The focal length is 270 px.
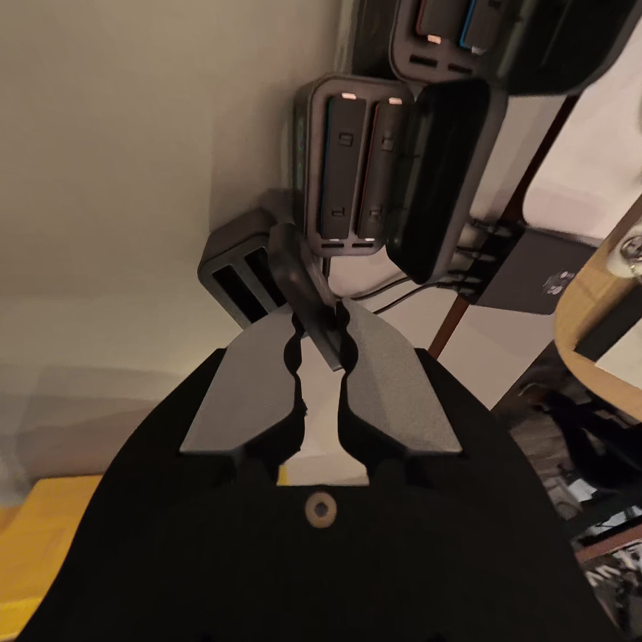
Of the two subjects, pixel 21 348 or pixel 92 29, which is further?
pixel 21 348

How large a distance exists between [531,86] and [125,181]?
19.5 centimetres

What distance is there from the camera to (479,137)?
90 mm

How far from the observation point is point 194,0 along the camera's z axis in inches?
4.59

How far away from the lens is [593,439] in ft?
5.61

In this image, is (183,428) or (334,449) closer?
(183,428)

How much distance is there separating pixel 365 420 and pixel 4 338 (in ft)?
0.85

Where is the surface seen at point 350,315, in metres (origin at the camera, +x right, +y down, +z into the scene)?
(0.012, -0.002, 0.113)

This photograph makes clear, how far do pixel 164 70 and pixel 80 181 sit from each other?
0.07m

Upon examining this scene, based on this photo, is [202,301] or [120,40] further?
[202,301]

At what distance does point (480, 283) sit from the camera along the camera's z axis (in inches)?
8.88

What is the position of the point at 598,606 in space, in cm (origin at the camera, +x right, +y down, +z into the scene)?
(4.4, 4.5, 4.2)

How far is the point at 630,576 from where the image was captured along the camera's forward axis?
50.11 inches

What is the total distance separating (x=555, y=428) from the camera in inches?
98.24

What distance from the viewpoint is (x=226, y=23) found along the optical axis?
123 mm

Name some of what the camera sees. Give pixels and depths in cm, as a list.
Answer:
- lid [305, 295]: 11.1 cm

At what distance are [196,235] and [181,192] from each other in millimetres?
26

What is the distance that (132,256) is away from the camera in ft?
0.57
